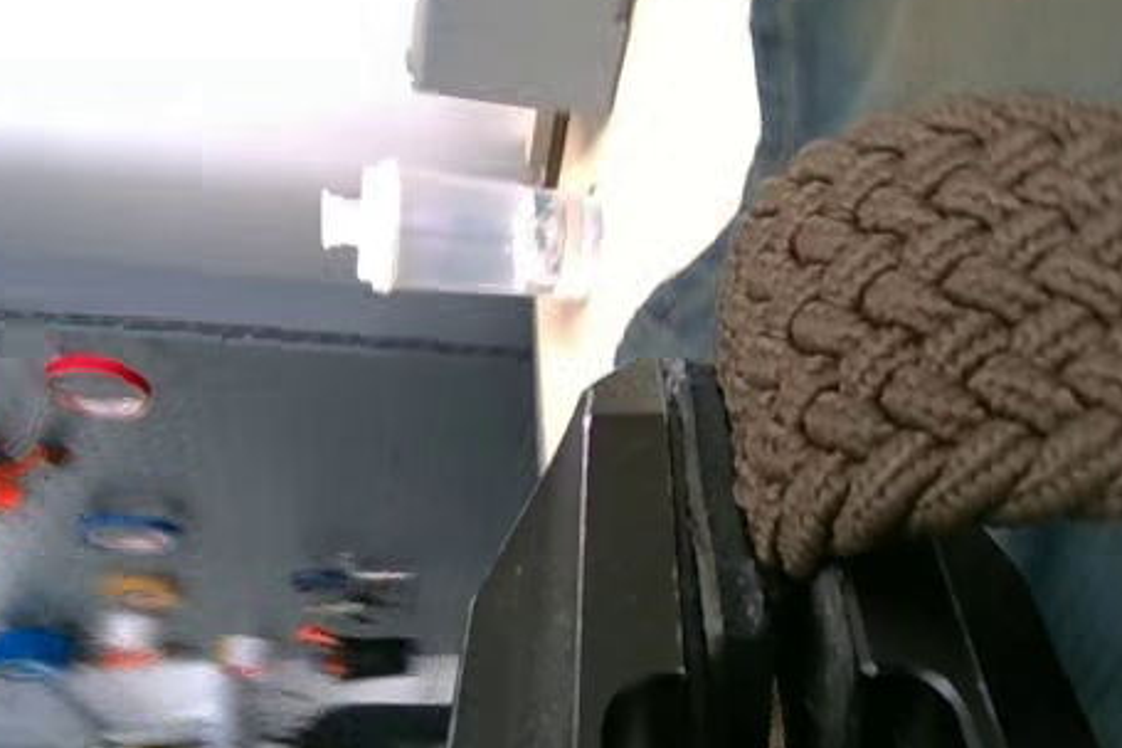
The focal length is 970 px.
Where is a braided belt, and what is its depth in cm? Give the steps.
Pixel: (999, 309)
Edge pixels: (1082, 102), (1097, 519)
Size in pixels = √((1097 - 1082)² + (519 - 102)²) = 417 px
Physical size ≈ 2.7 cm
Depth = focal length × physical size / size in pixels = 970 × 2.7 / 417 = 6.3 cm
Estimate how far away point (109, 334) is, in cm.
89.4
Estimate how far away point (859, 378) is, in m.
0.061
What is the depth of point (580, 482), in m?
0.066
